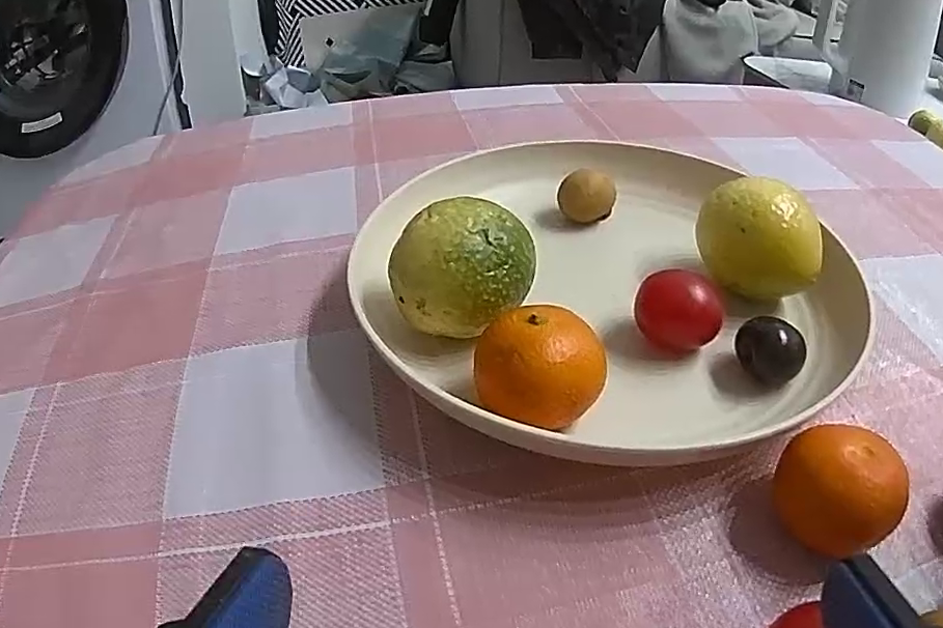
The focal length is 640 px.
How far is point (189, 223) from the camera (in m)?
0.29
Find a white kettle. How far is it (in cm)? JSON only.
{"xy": [890, 27], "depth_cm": 68.0}
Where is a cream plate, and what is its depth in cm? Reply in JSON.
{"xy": [833, 343], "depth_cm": 22.3}
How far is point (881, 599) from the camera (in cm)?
9.0
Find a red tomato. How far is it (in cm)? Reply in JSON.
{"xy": [677, 309], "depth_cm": 21.0}
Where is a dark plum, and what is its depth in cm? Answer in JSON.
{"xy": [771, 350], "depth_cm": 20.4}
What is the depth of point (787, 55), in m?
1.16
